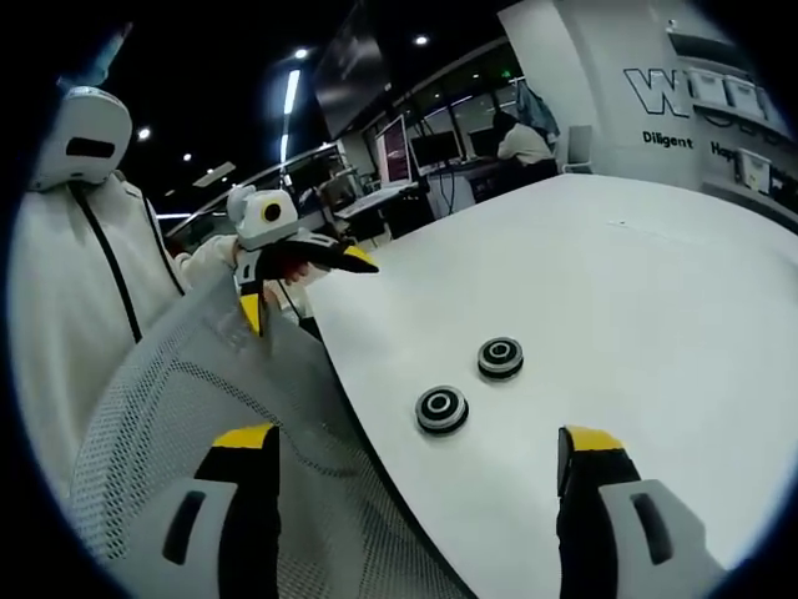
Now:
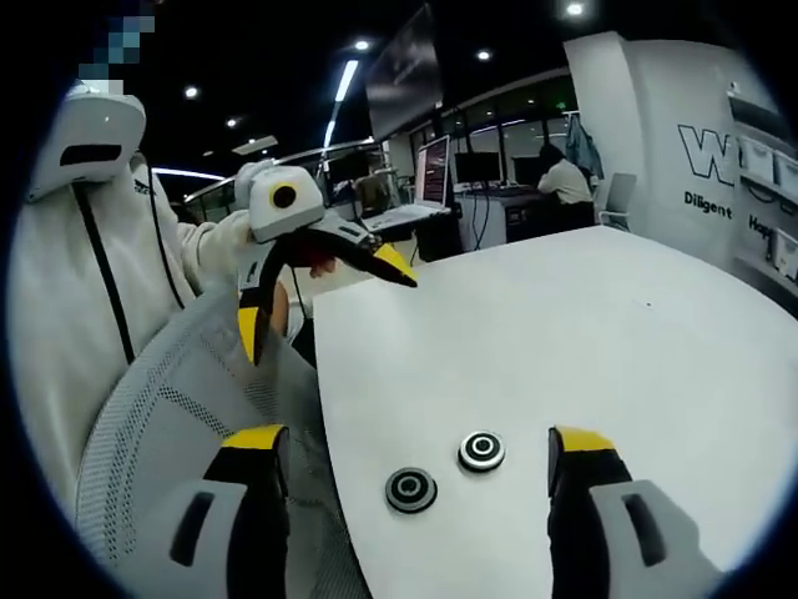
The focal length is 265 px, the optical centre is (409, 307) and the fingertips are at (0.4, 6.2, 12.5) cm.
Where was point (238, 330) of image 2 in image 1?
[243, 310]
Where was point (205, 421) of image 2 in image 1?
[223, 388]
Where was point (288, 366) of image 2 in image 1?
[294, 341]
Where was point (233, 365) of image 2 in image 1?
[242, 340]
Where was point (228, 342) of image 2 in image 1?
[235, 321]
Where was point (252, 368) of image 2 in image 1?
[260, 342]
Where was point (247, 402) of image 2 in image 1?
[261, 371]
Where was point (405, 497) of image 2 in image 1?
[436, 414]
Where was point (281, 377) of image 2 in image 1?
[289, 350]
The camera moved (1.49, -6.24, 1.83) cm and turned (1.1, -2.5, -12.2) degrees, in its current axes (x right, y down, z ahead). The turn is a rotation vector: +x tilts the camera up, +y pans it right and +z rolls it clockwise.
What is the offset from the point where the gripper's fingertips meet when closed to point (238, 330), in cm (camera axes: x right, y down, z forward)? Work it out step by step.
Same point in image 1: (243, 310)
Lens distortion: too large to triangulate
Depth ≈ 27.0 cm
Right of the camera ≈ -20.4 cm
Down from the camera ≈ 2.7 cm
Offset = (right, down, depth) − fingertips = (-20.4, 2.7, 27.0) − (0.4, 6.2, 12.5) = (-20.8, -3.5, 14.5) cm
Between the fingers? no
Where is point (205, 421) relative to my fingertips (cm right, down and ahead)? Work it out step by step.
Same point in image 1: (223, 388)
Lens distortion: too large to triangulate
Depth ≈ 15.6 cm
Right of the camera ≈ -16.9 cm
Down from the camera ≈ 9.4 cm
Offset = (right, down, depth) − fingertips = (-16.9, 9.4, 15.6) − (0.4, 6.2, 12.5) = (-17.3, 3.2, 3.1) cm
Between the fingers? no
